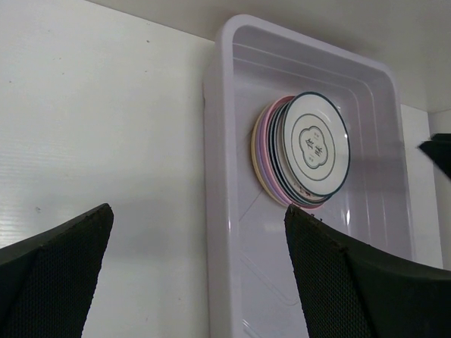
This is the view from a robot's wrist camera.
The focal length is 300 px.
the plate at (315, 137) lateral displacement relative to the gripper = 8 in to the right.
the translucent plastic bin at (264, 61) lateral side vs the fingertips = Right.
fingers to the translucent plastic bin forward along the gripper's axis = 14 in.
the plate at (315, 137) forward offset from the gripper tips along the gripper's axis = 12 in.
